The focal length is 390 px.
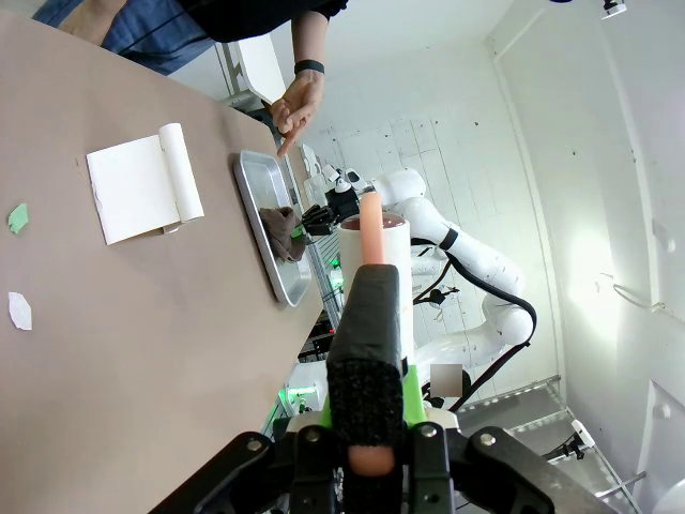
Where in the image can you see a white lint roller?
(395,284)

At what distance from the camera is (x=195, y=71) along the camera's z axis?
2552 mm

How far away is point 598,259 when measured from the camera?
2.609 m

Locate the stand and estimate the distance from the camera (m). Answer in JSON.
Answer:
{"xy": [140, 187], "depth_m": 0.373}

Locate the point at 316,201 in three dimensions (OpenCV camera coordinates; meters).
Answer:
(-0.157, -0.370, 2.345)

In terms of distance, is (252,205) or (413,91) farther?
(413,91)

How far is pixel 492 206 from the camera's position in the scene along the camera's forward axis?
3.687 m

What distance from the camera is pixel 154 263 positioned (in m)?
0.438

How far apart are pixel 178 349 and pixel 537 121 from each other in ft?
11.248

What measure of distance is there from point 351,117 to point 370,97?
272 mm

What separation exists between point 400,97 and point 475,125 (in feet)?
2.594

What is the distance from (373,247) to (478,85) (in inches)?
155.91

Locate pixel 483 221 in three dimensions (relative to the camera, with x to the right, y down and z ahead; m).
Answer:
(1.419, -0.419, 3.732)

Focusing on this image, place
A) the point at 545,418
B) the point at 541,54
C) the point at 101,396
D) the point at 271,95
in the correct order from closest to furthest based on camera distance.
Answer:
the point at 101,396 → the point at 271,95 → the point at 541,54 → the point at 545,418

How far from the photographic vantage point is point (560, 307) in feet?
11.851

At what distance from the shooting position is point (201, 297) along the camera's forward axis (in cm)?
53.0

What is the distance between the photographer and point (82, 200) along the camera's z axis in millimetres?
332

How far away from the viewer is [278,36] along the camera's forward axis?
2.731m
